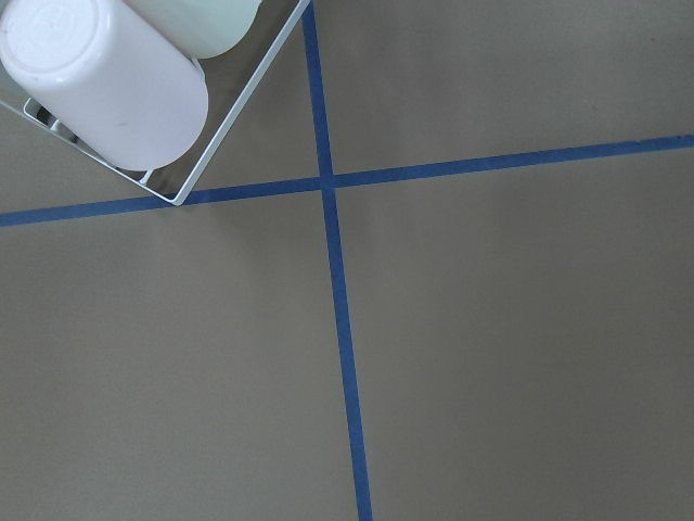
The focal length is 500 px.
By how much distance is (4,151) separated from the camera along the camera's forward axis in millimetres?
381

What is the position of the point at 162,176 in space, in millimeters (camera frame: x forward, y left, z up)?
(377, 139, 65)

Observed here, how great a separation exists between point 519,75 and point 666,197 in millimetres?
142

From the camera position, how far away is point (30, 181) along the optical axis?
1.244ft

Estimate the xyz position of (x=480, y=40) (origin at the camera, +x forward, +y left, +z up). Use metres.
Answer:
(0.384, -0.102, 0.170)

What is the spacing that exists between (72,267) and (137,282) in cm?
5.0

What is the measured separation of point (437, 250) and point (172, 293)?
0.199 meters

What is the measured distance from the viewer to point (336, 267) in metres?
0.374

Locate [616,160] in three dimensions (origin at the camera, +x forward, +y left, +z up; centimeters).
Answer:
(37.8, -20.2, 7.8)

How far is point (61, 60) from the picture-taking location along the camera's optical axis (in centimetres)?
21.5

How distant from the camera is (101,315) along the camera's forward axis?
1.222 ft

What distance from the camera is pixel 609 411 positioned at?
36.6 cm

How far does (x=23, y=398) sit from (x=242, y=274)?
0.184 meters

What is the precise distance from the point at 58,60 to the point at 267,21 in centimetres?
20.6

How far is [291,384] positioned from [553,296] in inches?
8.01

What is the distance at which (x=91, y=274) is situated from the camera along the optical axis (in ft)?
1.229

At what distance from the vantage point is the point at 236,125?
382 mm

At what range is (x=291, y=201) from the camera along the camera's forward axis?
0.378m
